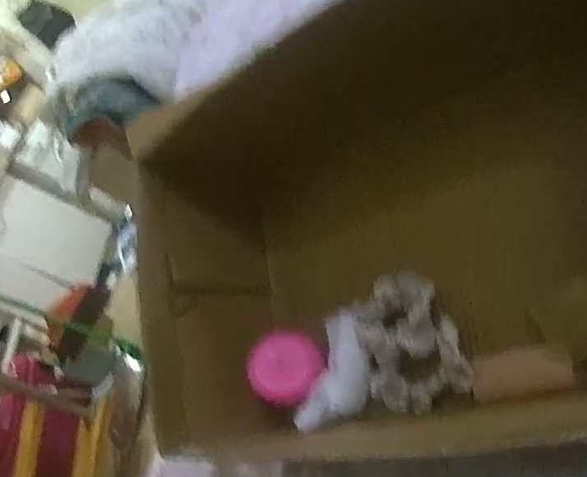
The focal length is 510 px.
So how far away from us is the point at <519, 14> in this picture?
about 0.20 meters

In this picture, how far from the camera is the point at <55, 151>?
about 2.78 meters

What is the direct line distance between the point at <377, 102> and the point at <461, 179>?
about 0.07 meters

